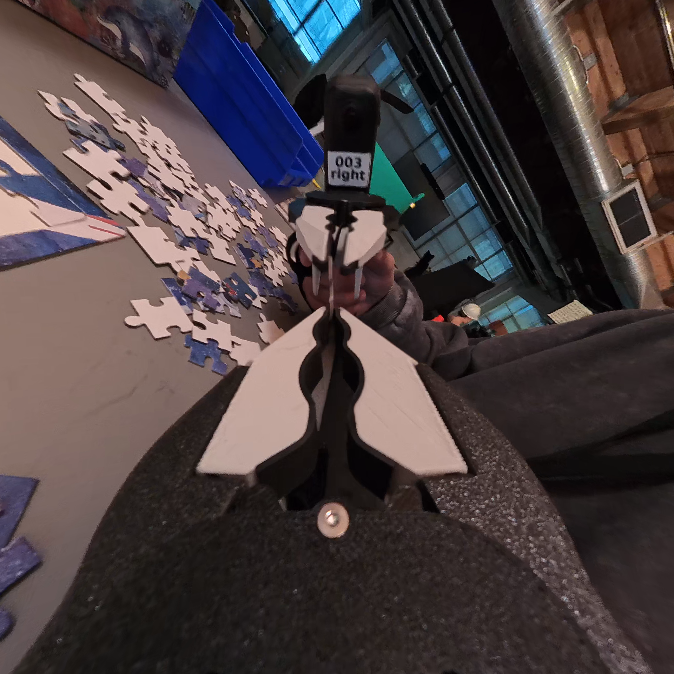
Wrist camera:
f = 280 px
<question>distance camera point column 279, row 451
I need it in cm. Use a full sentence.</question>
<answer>Relative to the camera, point column 279, row 451 sits at a depth of 6.7 cm.</answer>
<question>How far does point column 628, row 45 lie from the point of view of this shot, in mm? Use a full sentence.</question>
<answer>In this image, the depth of point column 628, row 45 is roughly 2741 mm.</answer>
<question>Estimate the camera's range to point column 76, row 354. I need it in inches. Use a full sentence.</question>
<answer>From where the picture was taken, point column 76, row 354 is about 5.3 in away.</answer>
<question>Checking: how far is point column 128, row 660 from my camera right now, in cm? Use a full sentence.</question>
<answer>The camera sees point column 128, row 660 at a depth of 3.7 cm.</answer>
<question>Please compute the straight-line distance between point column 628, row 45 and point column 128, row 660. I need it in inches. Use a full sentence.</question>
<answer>The vector from point column 628, row 45 to point column 128, row 660 has a length of 191.4 in.</answer>
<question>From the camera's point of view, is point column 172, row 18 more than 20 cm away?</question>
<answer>yes</answer>
